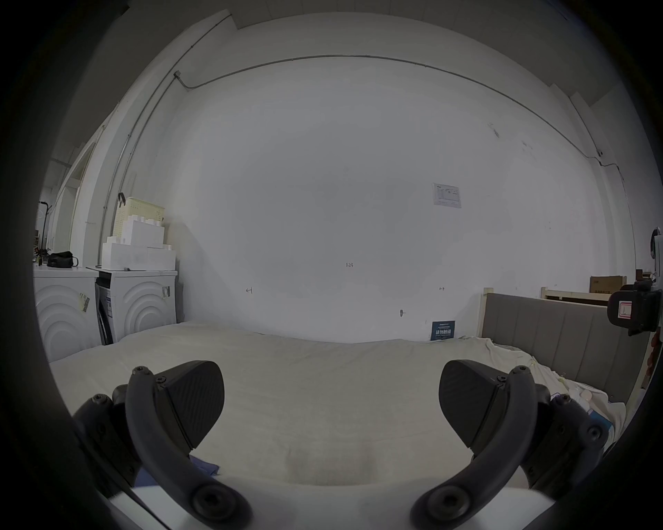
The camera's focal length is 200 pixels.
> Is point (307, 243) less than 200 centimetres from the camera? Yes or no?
Yes
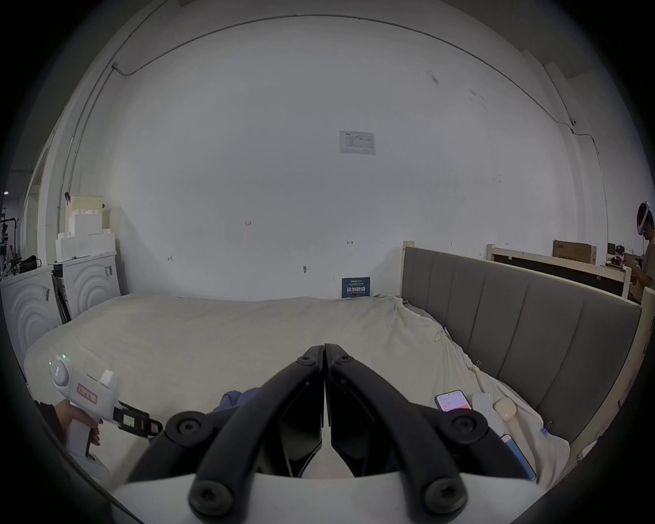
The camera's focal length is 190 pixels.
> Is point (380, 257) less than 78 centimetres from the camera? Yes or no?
No
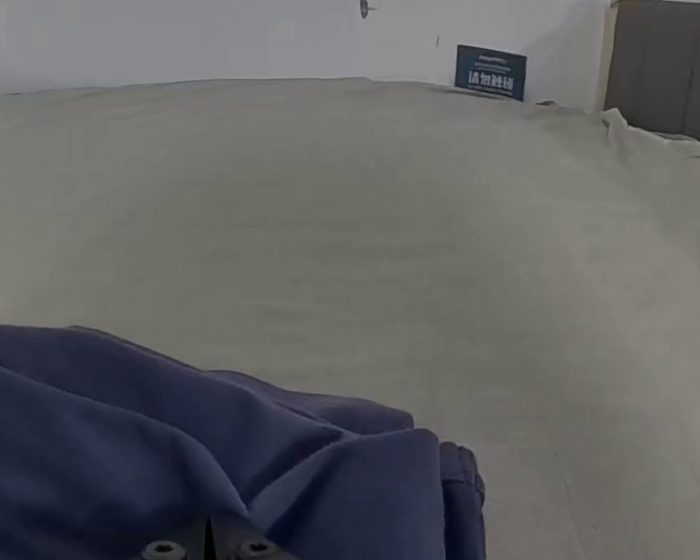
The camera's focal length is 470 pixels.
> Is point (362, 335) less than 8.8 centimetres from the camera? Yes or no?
No
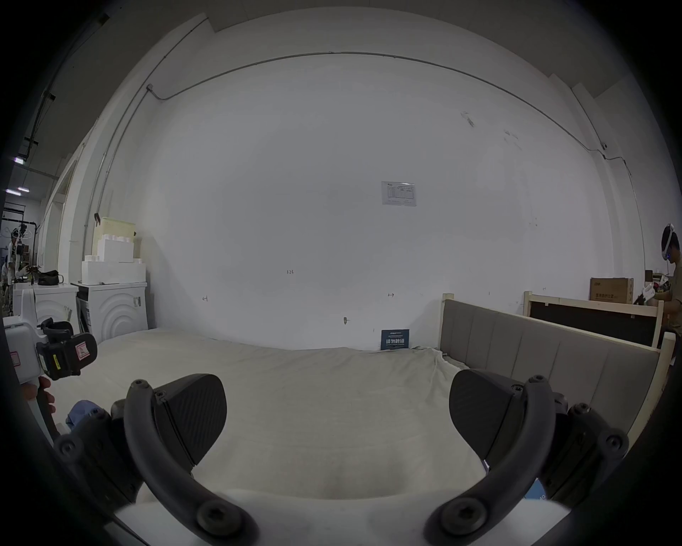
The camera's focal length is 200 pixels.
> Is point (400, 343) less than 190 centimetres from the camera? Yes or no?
Yes
